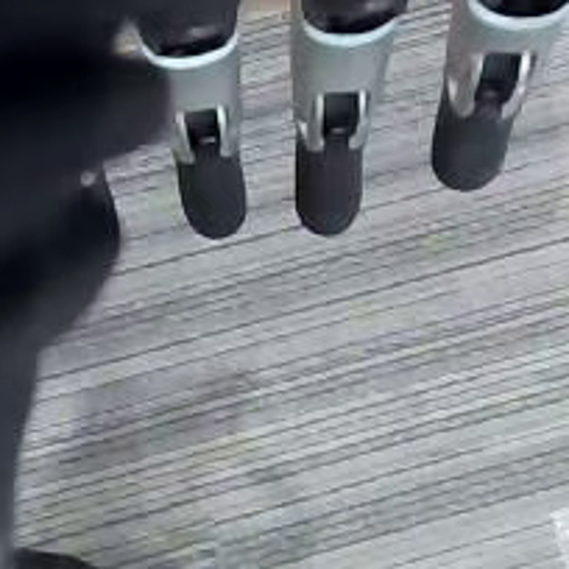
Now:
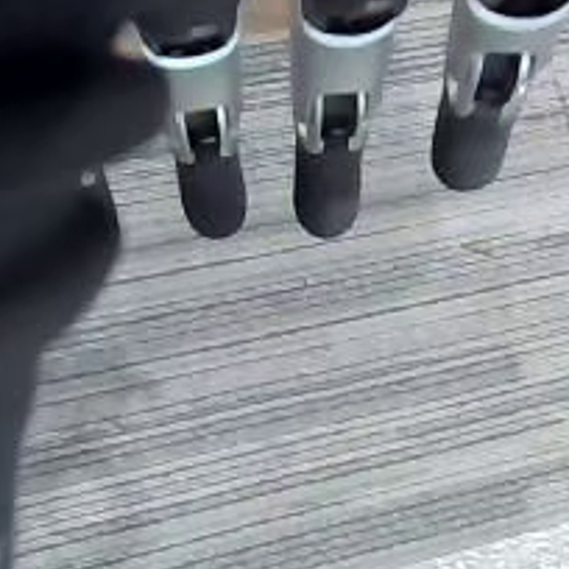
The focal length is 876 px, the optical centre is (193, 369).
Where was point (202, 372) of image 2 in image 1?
[328, 325]
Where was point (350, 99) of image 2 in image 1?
on the gripper
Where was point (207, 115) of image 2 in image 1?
on the gripper
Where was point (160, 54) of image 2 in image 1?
on the gripper
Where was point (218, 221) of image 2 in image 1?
on the gripper
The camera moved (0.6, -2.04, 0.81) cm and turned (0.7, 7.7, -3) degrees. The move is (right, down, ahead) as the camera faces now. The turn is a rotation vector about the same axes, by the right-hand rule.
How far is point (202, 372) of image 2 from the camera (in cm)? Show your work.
Same point in image 1: (328, 325)
Lens distortion: small
With the camera's turn undone = (328, 325) rotated by (-0.7, -7.7, 3) degrees = (211, 340)
Shift in y = 340 - 372 = -32 px
Pixels from centre = 340 - 369 = -29 px
Depth = (focal length · move down - pixels from centre · move ahead) / shift = (876 · (-2.04) - (-29) · 0.81) / (-32) = (-1787.04 - (-23.49)) / (-32) = -1763.55 / (-32) = 55.1 cm
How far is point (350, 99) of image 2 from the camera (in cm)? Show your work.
Same point in image 1: it moves with the camera, so can't triangulate
Depth ≈ 17.8 cm
